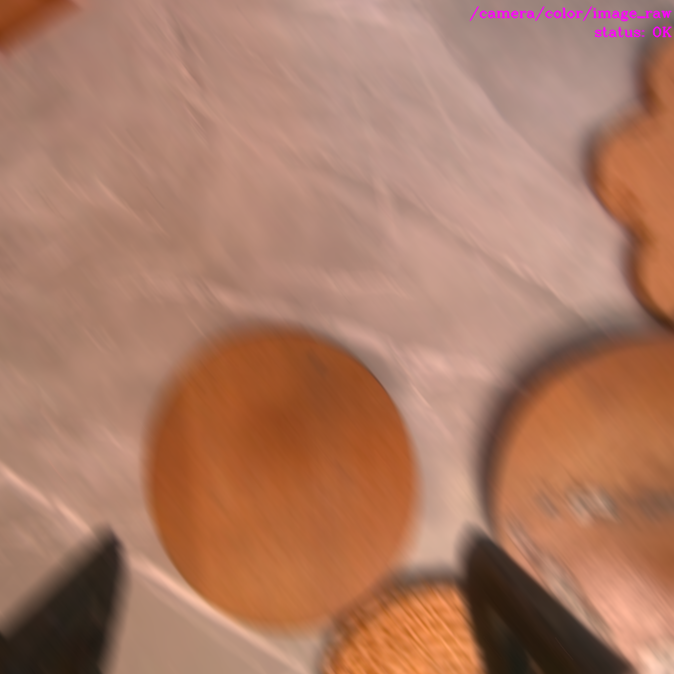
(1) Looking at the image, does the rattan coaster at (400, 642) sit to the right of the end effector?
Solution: Yep.
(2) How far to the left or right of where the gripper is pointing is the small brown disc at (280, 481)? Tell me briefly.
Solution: Best guess: 0.4 cm to the left.
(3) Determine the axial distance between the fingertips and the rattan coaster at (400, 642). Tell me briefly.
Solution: Estimated 2.1 cm.
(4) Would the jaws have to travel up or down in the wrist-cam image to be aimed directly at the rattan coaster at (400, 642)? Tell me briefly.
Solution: Down, in the camera frame.
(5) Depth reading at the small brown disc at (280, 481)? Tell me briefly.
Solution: I'd estimate 15.2 cm.
